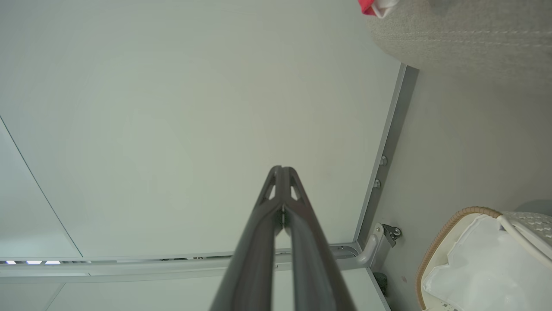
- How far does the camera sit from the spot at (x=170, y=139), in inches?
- 25.2 in
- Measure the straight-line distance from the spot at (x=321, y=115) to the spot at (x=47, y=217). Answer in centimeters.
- 99.7 cm
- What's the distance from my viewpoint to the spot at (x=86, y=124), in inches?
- 23.3 in
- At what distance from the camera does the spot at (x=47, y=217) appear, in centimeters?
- 69.6 cm
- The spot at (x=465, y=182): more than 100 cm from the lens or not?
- no
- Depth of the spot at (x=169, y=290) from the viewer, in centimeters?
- 71.0 cm
